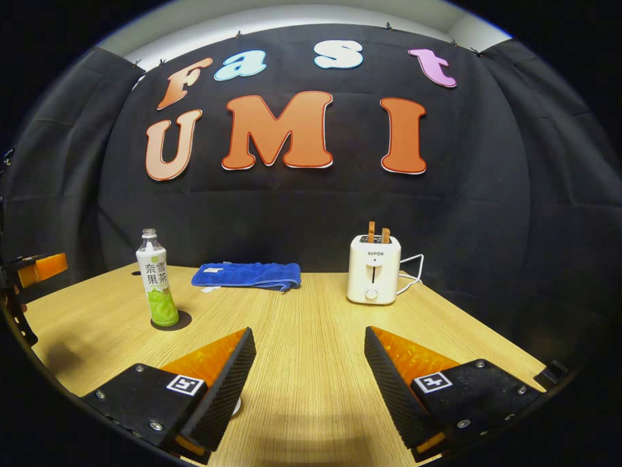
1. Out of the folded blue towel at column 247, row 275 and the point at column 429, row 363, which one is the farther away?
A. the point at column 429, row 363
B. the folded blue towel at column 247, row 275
B
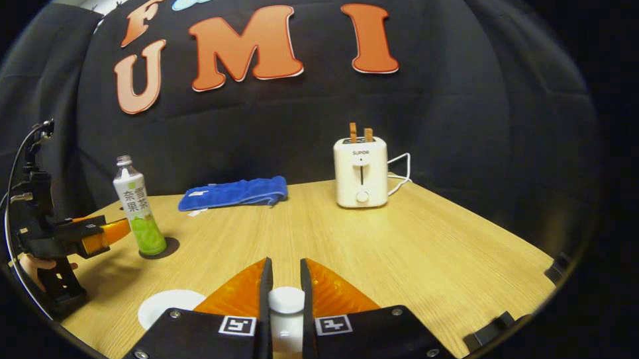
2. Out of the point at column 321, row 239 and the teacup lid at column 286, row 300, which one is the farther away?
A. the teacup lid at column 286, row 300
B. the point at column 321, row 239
B
